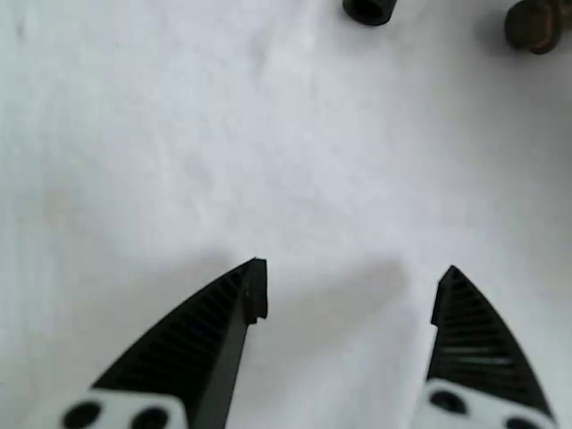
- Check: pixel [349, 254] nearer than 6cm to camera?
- no
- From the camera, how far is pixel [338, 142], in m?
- About 0.155m from the camera.
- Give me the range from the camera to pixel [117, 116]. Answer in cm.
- Its depth is about 16.5cm.
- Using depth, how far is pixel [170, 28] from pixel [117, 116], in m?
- It's about 0.043m.
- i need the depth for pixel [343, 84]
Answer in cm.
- Estimated at 15.9cm.
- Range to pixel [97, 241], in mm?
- It's 160mm away.
